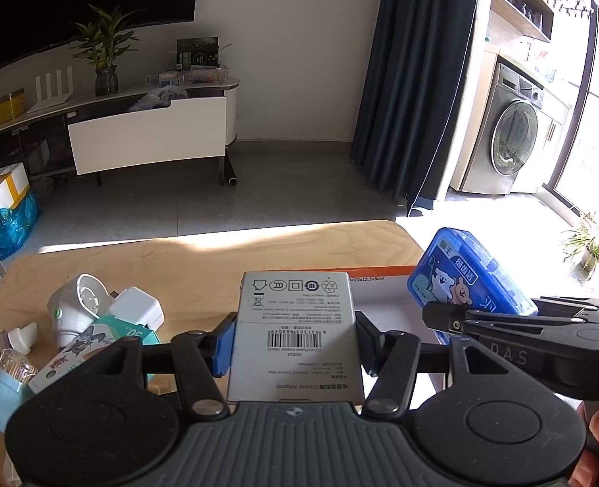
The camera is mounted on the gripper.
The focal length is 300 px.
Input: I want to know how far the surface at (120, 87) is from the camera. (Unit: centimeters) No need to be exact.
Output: about 91 centimeters
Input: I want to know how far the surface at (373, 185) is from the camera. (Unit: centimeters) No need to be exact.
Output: about 122 centimeters
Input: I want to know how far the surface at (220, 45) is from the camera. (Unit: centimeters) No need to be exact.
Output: about 97 centimeters
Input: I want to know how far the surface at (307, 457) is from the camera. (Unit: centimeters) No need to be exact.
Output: about 4 centimeters
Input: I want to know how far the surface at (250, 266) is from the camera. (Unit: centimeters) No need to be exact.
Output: about 27 centimeters
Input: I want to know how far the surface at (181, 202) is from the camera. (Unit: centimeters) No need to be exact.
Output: about 97 centimeters
